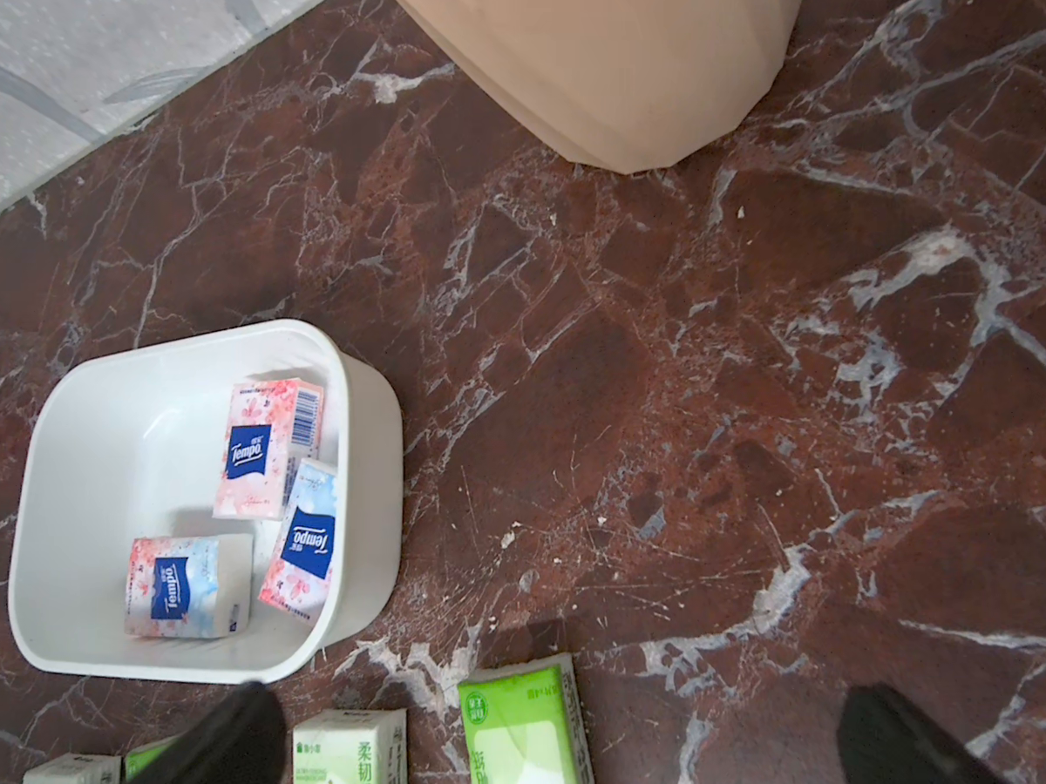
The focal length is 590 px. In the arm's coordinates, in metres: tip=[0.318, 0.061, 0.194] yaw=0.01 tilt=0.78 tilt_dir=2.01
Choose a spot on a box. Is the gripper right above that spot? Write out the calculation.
Box: at (268, 447)
Where the gripper would land: (723, 589)
Error right in the image ≈ -0.245 m
Error up in the image ≈ 0.063 m
Image right, in the arm's axes = (cos(yaw), sin(yaw)) = (cos(0.01), sin(0.01)) = (1.000, 0.010)
Image up, in the arm's axes = (-sin(yaw), cos(yaw)) = (-0.010, 1.000)
Move = error right × image right + error up × image up = -0.245 × (1.000, 0.010) + 0.063 × (-0.010, 1.000) = (-0.246, 0.061) m
Goal = tip + move = (0.318, 0.061) + (-0.246, 0.061) = (0.072, 0.122) m
Length of the move = √((-0.246)² + 0.061²) = 0.253 m
Lined up (within 0.02 m)? 0.253 ≥ 0.02, so no
